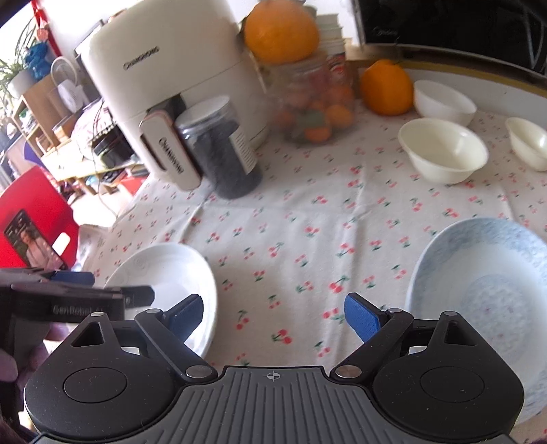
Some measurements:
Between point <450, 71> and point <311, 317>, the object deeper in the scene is point <450, 71>.
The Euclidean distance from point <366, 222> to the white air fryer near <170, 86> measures 290 millimeters.
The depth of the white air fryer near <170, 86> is 267 millimeters.
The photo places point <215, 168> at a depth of 299 millimeters.
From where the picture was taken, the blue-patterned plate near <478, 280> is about 170 millimeters away.
